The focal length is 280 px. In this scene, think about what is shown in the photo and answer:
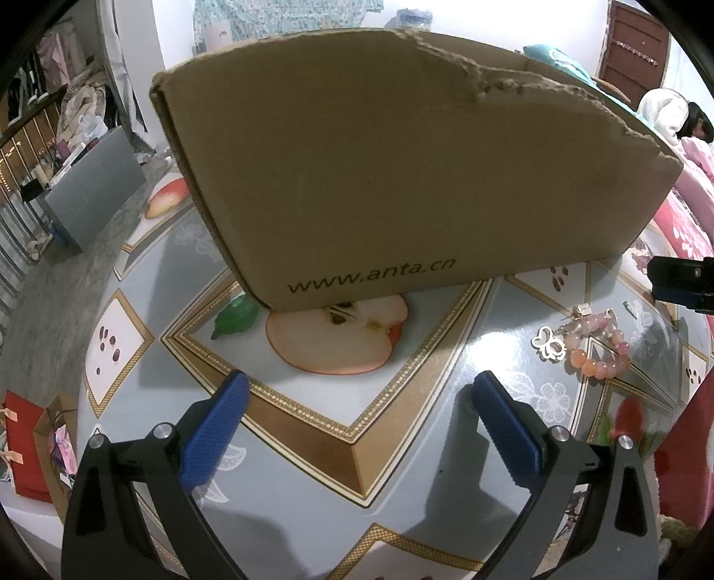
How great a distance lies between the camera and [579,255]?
0.473 feet

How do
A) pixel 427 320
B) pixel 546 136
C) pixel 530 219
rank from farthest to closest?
pixel 427 320
pixel 530 219
pixel 546 136

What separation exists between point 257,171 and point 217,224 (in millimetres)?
26

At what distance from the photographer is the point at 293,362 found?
12.3 cm

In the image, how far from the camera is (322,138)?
2.41 inches

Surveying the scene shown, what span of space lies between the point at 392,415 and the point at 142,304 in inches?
6.42

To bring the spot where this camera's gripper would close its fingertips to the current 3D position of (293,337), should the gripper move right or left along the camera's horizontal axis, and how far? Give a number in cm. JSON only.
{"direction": "left", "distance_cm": 3.0}

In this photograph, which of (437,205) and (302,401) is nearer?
(437,205)

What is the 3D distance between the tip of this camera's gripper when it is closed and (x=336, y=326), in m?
0.025

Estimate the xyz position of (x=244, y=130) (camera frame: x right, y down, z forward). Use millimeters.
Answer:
(-28, -42, 54)

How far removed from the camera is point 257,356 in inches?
4.89

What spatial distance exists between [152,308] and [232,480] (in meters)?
0.112

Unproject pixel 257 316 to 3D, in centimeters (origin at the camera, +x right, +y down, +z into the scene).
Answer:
(-5.2, 0.8, 13.5)

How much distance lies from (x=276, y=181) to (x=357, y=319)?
0.264ft

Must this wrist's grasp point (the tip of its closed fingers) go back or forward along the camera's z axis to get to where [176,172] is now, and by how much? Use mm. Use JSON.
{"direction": "forward", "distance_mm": 90}

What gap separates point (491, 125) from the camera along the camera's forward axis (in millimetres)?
62

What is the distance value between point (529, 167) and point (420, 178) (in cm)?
4.4

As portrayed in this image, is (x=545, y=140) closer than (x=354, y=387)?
Yes

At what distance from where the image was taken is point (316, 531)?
82 mm

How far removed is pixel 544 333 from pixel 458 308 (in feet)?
0.178

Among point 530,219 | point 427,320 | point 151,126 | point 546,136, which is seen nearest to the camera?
point 546,136

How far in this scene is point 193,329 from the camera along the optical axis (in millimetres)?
130

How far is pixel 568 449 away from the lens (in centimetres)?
5.4

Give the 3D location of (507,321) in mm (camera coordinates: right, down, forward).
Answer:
(81, 11, 132)

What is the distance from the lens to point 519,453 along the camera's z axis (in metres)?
0.066

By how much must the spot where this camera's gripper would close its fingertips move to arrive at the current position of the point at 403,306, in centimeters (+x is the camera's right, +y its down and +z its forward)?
(2.4, -3.2, 0.7)

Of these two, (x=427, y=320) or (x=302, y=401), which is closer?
(x=302, y=401)
